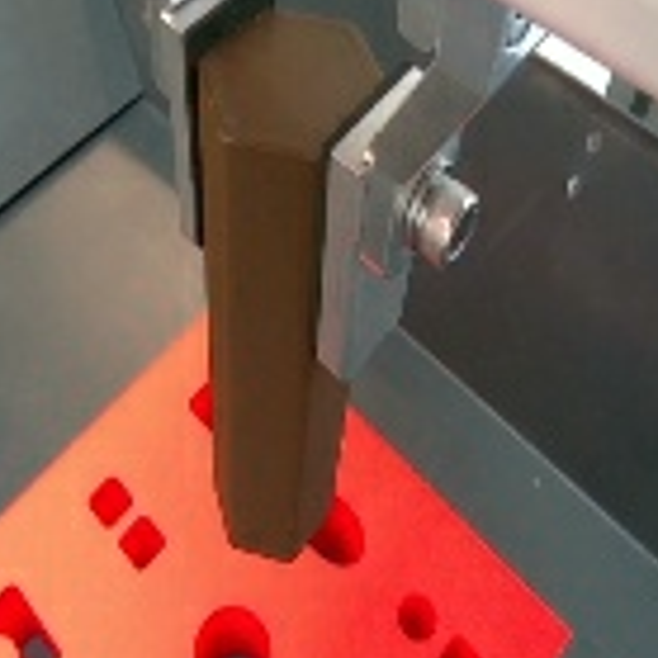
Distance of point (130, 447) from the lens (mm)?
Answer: roughly 375 mm
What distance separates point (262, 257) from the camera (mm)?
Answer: roughly 133 mm
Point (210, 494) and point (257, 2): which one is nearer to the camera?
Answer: point (257, 2)
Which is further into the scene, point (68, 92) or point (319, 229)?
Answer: point (68, 92)
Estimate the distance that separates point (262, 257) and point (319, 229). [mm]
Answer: roughly 12 mm
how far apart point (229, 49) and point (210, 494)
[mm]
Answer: roughly 257 mm
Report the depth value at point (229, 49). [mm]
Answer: roughly 133 mm
